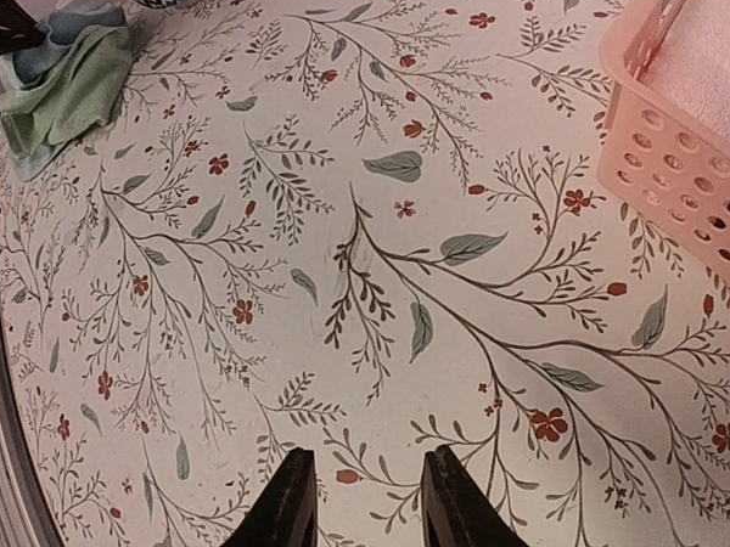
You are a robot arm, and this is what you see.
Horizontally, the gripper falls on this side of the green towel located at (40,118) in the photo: right
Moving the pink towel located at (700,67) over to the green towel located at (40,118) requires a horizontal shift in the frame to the left.
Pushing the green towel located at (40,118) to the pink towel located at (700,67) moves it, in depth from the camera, closer
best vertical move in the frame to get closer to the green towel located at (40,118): up
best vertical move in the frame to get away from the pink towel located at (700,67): down
